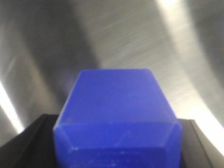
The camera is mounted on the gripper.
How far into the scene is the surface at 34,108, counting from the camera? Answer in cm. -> 22.2 centimeters
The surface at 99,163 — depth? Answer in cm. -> 7.8 centimeters
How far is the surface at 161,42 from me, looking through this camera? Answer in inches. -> 8.4 inches
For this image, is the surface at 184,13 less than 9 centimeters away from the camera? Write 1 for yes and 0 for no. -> 0
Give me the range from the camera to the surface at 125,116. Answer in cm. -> 8.4 centimeters
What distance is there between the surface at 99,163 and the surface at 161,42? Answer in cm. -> 15.7 centimeters
